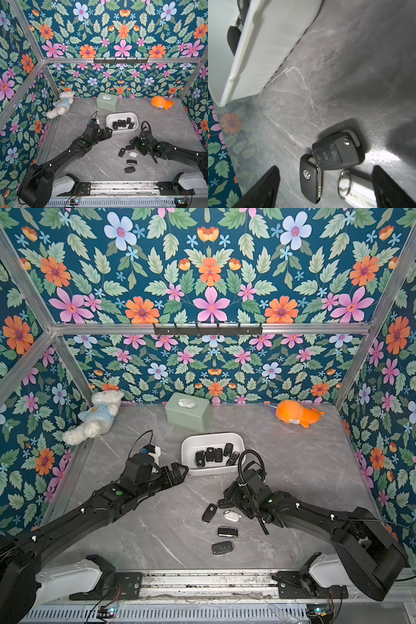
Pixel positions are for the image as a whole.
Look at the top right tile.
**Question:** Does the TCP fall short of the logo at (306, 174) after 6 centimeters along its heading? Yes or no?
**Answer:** No

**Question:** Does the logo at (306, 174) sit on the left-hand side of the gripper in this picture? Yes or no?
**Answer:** Yes

